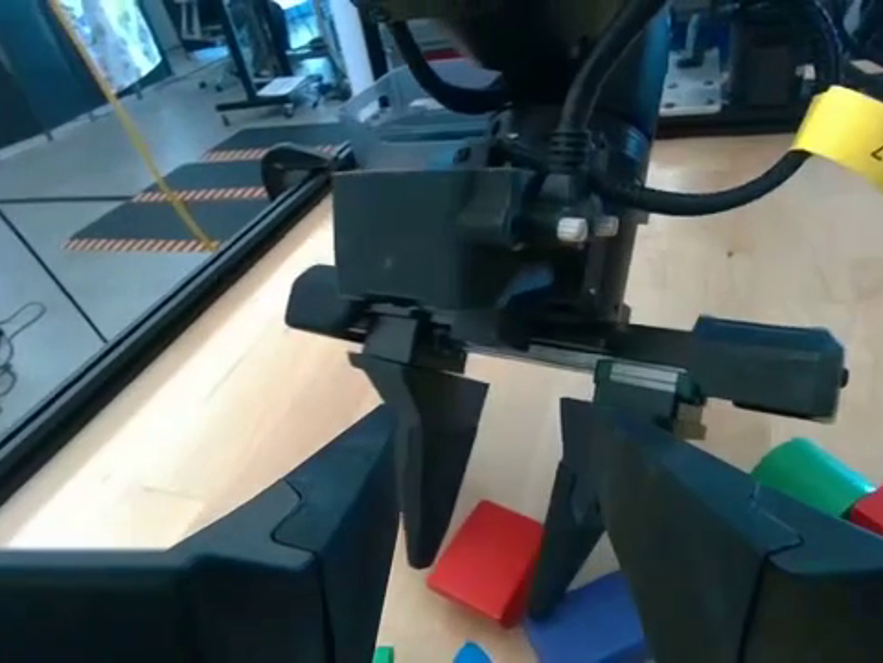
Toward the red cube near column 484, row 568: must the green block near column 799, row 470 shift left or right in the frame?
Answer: Left
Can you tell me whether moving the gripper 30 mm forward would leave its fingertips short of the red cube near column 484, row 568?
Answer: Yes
